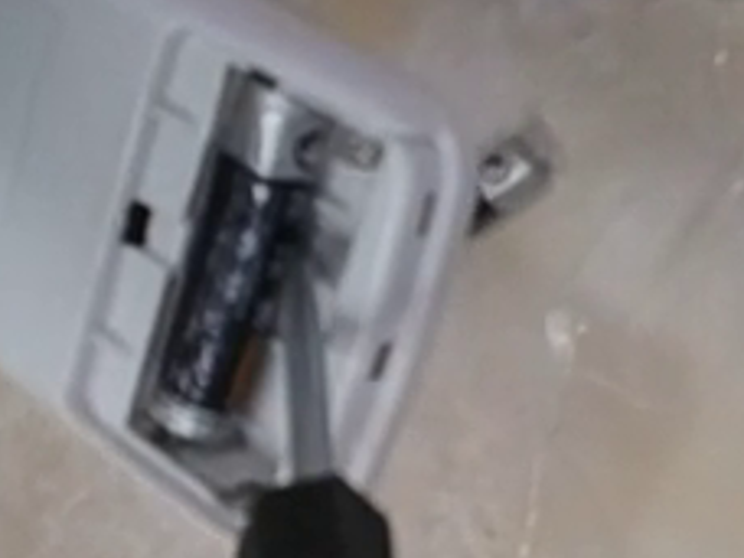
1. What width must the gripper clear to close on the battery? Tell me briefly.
Close to 1.1 cm.
